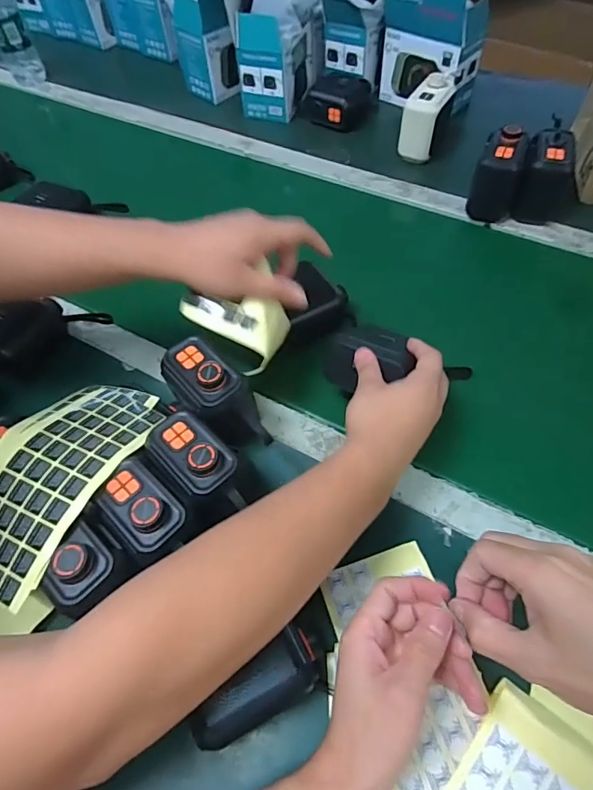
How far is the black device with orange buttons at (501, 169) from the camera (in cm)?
63.8
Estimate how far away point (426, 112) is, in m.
0.69
